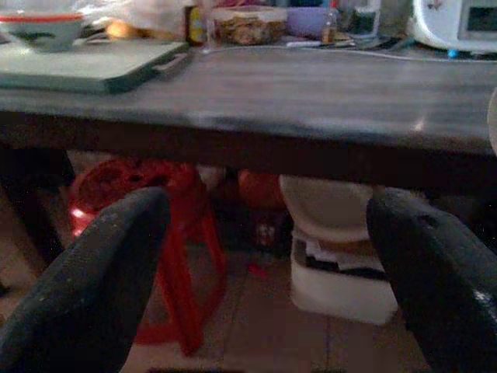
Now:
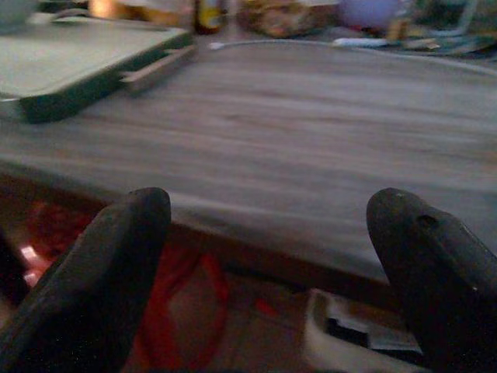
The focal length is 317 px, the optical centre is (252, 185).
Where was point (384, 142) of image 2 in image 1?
[311, 90]
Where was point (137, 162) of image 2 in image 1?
[180, 104]
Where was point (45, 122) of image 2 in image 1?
[119, 93]
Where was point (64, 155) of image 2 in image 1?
[140, 104]
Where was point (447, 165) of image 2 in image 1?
[343, 96]
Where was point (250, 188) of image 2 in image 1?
[242, 109]
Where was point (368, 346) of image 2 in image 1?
[337, 270]
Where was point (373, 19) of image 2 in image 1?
[312, 29]
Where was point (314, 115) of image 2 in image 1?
[273, 81]
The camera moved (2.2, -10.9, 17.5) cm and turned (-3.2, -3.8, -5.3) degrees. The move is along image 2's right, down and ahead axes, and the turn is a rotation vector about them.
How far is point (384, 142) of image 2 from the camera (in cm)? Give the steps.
Match in image 1: (311, 90)
Lens distortion: small
With the camera's turn undone = (311, 90) rotated by (3.2, 3.8, 5.3) degrees = (344, 76)
Parallax in y = 76 - 142 = -66 px
Pixels from centre = 76 - 185 = -109 px
Depth = (focal length × move down - pixels from centre × move ahead) / parallax = (317 × (-10.9) - (-109) × 17.5) / (-66) = (-3455.3 - (-1907.5)) / (-66) = -1547.8 / (-66) = 23.5 cm
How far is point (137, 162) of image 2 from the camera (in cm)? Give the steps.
Match in image 1: (180, 104)
Lens distortion: small
With the camera's turn undone = (180, 104) rotated by (3.2, 3.8, 5.3) degrees = (209, 81)
Parallax in y = 81 - 162 = -81 px
Pixels from centre = 81 - 185 = -104 px
Depth = (focal length × move down - pixels from centre × move ahead) / parallax = (317 × (-10.9) - (-104) × 17.5) / (-81) = (-3455.3 - (-1820)) / (-81) = -1635.3 / (-81) = 20.2 cm
